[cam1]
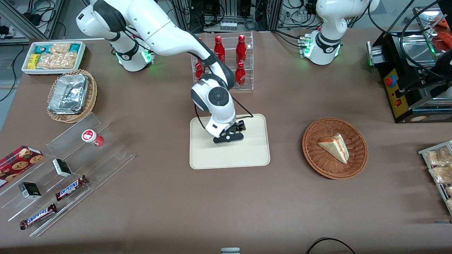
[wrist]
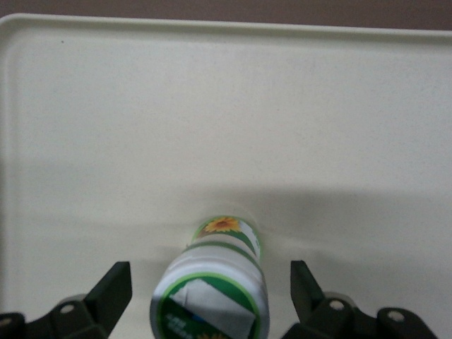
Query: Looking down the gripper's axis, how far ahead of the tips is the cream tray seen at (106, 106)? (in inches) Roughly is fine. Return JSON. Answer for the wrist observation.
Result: {"result_in": 2}
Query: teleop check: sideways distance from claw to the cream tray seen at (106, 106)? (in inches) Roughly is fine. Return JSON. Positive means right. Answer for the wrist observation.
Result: {"right_in": -3}
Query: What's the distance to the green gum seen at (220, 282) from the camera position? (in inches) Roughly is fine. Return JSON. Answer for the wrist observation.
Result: {"result_in": 5}
